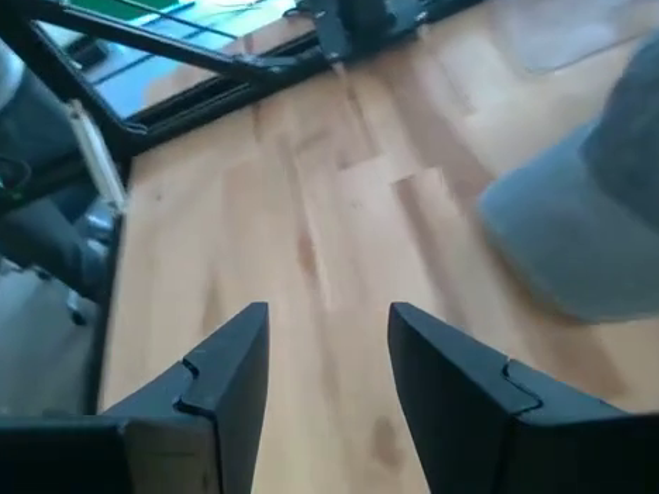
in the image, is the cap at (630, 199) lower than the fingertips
No.

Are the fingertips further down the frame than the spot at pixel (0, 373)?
No.

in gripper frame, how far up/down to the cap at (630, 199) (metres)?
0.020 metres down.

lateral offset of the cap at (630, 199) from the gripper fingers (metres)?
0.205 metres right.

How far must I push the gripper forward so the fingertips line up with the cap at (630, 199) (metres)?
0.185 metres.

